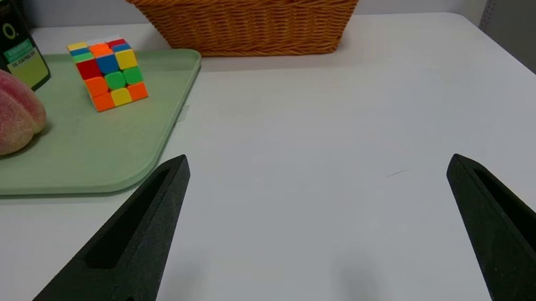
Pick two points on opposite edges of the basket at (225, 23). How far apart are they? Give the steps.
Actual size ≈ 24.0 cm
Opposite edges: (151, 23), (347, 23)
Apparent size = 347 − 151 = 196 px
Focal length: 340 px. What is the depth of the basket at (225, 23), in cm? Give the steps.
Distance from the camera = focal length × actual size ÷ apparent size = 340 × 24.0 ÷ 196 = 41.6 cm
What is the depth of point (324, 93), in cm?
36.9
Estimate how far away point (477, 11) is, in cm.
57.6
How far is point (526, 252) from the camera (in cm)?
7.6
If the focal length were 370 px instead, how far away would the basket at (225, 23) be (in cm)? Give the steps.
Distance from the camera = focal length × actual size ÷ apparent size = 370 × 24.0 ÷ 196 = 45.3 cm
